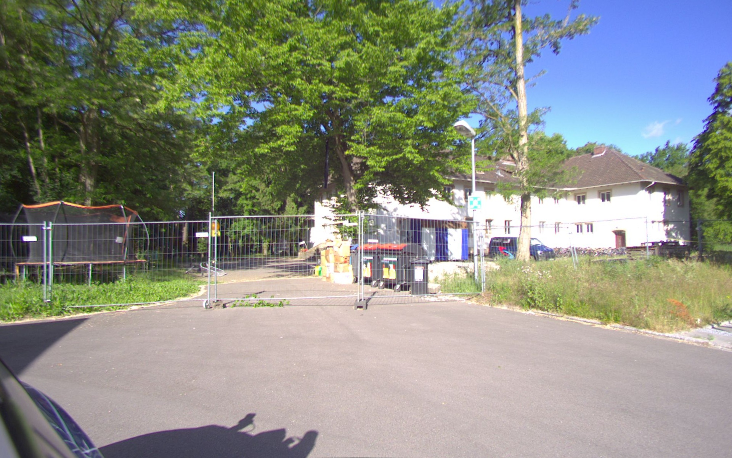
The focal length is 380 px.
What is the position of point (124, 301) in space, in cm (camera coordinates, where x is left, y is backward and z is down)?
(587, -947, 178)

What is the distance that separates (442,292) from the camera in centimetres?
1095

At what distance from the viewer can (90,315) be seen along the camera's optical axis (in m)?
8.27

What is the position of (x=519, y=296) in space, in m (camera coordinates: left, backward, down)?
(-3.72, -8.90, 1.56)

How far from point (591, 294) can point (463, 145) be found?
38.4 ft

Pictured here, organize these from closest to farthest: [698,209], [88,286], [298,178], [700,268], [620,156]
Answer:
[700,268] → [88,286] → [298,178] → [620,156] → [698,209]

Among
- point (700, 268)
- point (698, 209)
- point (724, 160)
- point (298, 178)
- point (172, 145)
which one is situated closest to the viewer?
point (700, 268)

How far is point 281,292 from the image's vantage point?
37.8ft

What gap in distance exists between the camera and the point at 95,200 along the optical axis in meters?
18.7

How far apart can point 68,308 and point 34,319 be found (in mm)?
603

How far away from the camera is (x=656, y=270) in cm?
915

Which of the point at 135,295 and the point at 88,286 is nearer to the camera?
the point at 135,295

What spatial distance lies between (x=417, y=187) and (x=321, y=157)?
458 cm

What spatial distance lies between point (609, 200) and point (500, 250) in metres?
23.7

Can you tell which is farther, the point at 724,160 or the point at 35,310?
the point at 724,160

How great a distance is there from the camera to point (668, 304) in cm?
726

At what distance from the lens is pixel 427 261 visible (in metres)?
10.6

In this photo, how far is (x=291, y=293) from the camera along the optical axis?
36.9 feet

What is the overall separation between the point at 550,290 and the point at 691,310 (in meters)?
2.26

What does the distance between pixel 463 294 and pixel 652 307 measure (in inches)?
175

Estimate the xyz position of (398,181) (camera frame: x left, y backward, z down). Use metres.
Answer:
(-1.71, -16.93, -1.99)

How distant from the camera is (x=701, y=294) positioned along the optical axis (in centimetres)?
743

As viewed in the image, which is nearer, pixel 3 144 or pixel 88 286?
pixel 88 286
